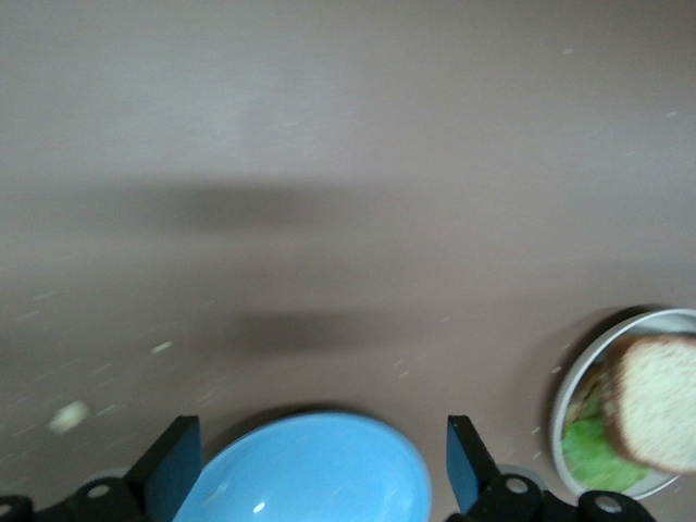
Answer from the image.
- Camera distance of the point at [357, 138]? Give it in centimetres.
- The camera is 28.5 centimetres from the point at [357, 138].
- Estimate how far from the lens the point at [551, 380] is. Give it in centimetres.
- 38.1 centimetres, roughly.
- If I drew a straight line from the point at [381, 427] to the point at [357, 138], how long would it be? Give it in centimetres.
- Straight line: 21.7 centimetres.
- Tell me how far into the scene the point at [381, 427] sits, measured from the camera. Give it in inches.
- About 12.8 inches from the camera.
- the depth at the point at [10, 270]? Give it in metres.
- It's roughly 0.253 metres from the lens.
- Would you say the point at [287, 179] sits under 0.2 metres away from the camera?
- Nope
